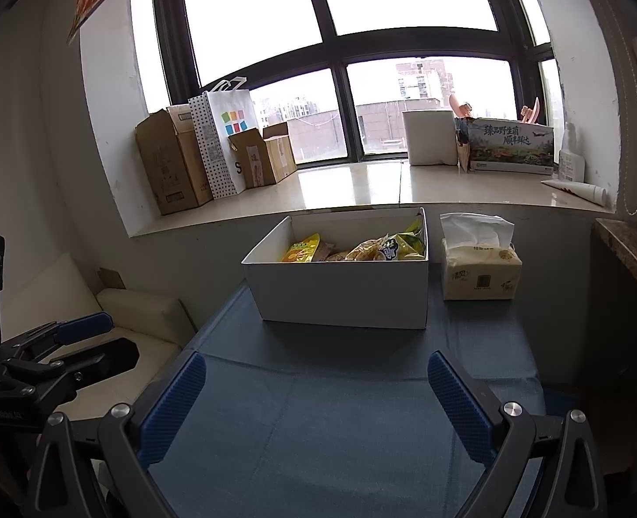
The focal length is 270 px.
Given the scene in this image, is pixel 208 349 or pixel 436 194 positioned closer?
pixel 208 349

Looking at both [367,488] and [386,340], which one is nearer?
[367,488]

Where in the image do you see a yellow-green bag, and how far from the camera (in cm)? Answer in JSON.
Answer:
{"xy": [408, 244], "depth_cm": 38.6}

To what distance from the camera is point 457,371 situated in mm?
80

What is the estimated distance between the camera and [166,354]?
0.823 meters

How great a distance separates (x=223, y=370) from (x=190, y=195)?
71.2cm

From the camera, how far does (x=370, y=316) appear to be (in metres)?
0.399

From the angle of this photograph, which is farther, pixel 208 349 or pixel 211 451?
pixel 208 349

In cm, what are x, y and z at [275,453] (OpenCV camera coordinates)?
(-5.0, 22.4, 25.1)

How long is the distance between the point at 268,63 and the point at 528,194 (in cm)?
104.5

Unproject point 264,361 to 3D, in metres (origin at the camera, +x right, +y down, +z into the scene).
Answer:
(-0.083, 0.157, 0.389)

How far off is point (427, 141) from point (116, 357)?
886 millimetres

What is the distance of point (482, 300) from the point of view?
40.1 centimetres

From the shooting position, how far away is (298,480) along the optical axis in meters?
0.218

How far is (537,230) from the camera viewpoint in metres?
0.422

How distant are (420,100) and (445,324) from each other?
87.2 centimetres

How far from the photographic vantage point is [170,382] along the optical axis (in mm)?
76

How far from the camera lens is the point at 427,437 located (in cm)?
23.4
